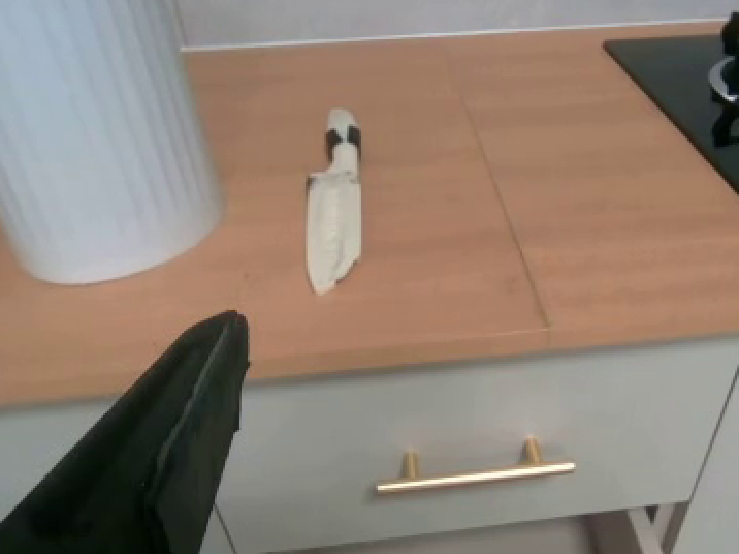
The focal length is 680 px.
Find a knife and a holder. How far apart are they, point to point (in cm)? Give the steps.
Knife: at (335, 199), depth ~ 44.4 cm
Holder: at (58, 127), depth ~ 34.5 cm
Gap across the image ~ 12.3 cm
Depth gap = 44.4 - 34.5 = 9.9 cm
Total distance = sqrt(gap across the image**2 + depth gap**2) = sqrt(12.3**2 + 9.9**2) = 15.8 cm
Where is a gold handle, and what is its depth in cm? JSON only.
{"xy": [471, 472], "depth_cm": 44.4}
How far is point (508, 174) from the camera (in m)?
0.48
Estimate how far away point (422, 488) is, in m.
0.42
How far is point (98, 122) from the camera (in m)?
0.35
